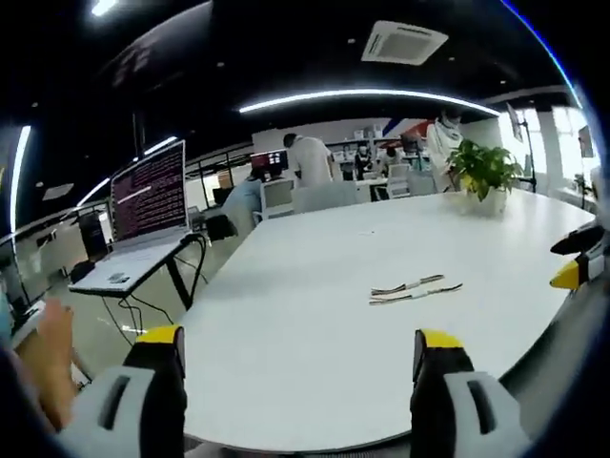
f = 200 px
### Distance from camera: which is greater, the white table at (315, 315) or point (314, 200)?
point (314, 200)

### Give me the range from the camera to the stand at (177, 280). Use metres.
0.572 m

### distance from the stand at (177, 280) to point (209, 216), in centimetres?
475.9 cm

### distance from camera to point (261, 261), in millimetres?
600 mm

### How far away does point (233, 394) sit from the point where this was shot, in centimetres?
18.1 cm

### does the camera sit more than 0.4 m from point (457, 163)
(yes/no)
yes

